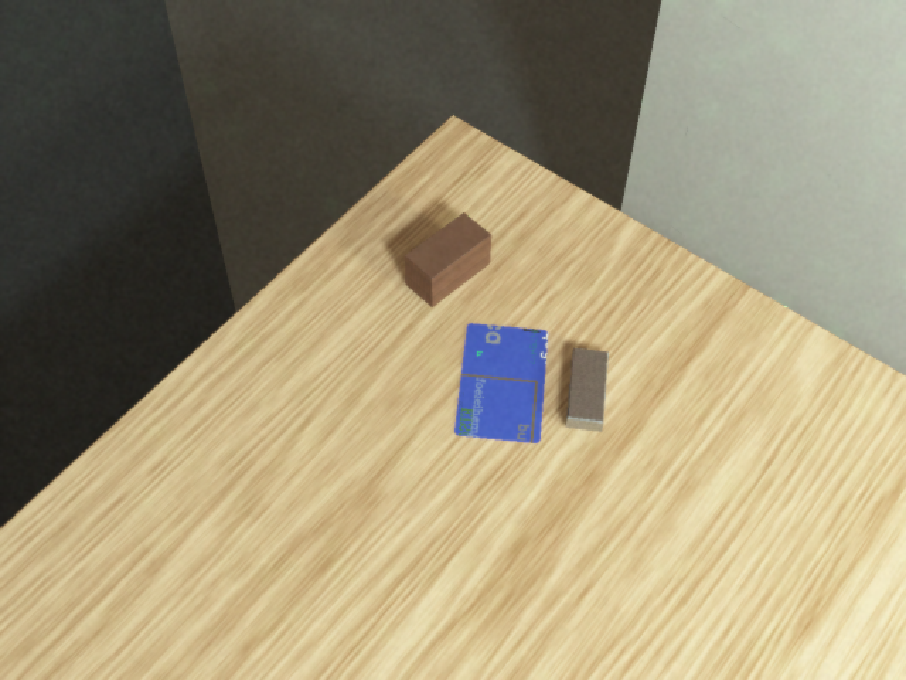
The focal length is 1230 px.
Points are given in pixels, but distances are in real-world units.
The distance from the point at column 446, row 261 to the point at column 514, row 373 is 8.6 cm.
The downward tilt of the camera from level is 56°.
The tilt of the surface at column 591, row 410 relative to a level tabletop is 0°.
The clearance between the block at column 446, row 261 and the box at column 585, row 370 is 9.1 cm.
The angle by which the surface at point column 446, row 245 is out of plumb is 90°.
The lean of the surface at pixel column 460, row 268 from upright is 1°.
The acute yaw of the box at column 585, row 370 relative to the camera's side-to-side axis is 83°.
